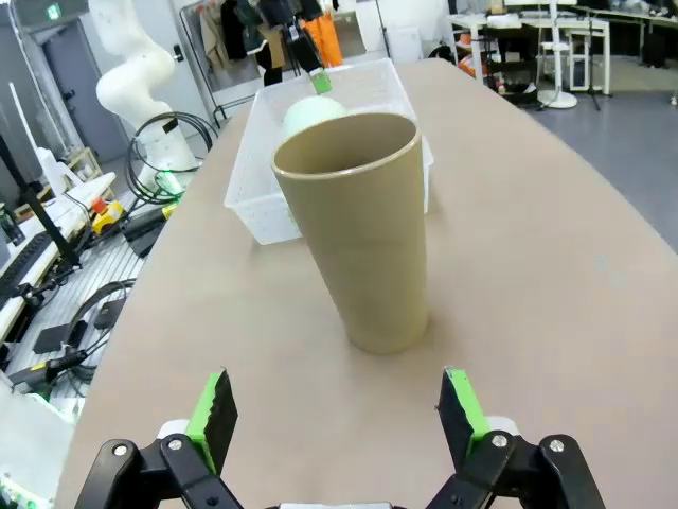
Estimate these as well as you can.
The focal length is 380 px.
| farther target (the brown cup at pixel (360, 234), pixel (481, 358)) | pixel (481, 358) |
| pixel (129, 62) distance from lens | 30.0 inches |
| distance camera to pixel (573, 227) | 13.3 inches |
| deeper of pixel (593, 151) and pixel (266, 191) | pixel (593, 151) |
